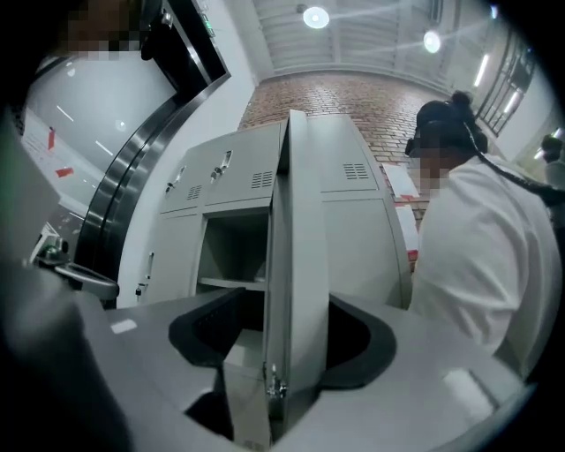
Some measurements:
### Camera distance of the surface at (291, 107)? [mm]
~1391 mm.

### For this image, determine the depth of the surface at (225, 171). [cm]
~46.8 cm.

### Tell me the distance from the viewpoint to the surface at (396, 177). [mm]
~795 mm.

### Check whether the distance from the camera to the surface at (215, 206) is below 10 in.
Nope.

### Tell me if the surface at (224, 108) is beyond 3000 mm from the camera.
Nope.

